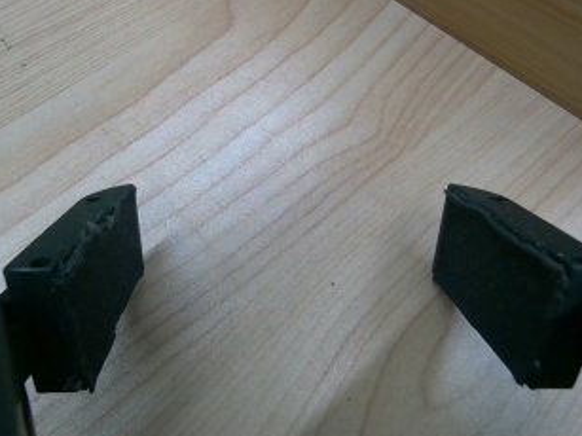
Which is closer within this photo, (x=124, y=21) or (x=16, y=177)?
(x=16, y=177)

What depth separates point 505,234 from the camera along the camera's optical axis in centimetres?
7.5

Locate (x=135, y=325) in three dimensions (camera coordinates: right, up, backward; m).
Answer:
(-0.037, -0.025, -0.094)

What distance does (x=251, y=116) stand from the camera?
122 millimetres

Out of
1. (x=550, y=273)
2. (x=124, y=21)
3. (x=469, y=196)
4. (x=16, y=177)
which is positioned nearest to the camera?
(x=550, y=273)

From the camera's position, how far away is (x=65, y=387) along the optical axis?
6.6 cm

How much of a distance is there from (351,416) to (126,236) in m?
0.062

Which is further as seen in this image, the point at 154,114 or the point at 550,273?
the point at 154,114

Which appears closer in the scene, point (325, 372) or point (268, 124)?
point (325, 372)

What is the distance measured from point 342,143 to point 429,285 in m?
0.046

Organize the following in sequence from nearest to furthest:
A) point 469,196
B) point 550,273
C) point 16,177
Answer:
point 550,273, point 469,196, point 16,177

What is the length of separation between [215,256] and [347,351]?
3.9cm

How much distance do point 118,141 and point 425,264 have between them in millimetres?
91

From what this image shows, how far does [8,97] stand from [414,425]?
143 mm

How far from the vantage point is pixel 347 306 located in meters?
0.100

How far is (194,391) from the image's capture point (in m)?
0.090

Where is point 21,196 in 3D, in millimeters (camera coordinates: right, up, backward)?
(-73, 6, -106)

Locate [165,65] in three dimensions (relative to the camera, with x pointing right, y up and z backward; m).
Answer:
(-0.040, 0.049, -0.129)

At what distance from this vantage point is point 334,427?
89 millimetres

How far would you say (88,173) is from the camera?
4.34 inches

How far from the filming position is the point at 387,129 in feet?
0.406

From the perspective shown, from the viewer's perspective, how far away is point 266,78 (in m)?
0.129

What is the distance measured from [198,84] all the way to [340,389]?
0.312ft
